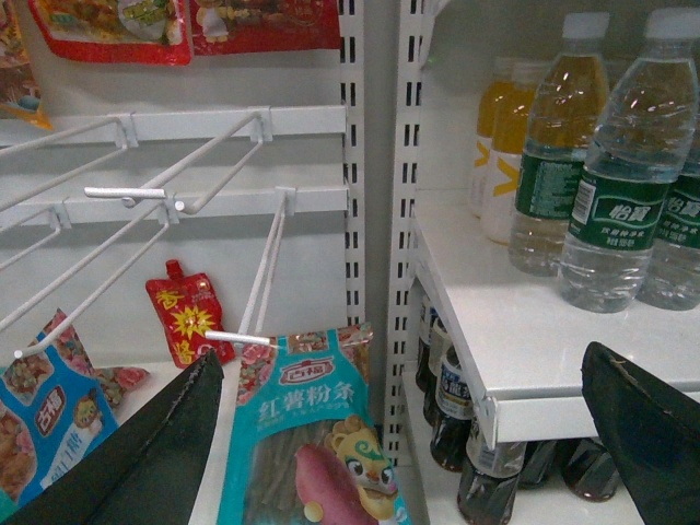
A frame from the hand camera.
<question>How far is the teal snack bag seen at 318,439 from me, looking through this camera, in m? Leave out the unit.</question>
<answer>0.493</answer>
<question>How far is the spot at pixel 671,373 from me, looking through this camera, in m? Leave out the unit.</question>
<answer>0.314</answer>
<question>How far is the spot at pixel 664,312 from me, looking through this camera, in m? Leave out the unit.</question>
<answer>0.379</answer>
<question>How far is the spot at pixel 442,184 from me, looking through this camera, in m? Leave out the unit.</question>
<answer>0.590</answer>
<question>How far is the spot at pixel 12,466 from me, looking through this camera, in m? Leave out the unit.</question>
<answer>0.341</answer>
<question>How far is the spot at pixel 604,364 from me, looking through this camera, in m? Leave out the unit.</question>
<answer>0.093</answer>
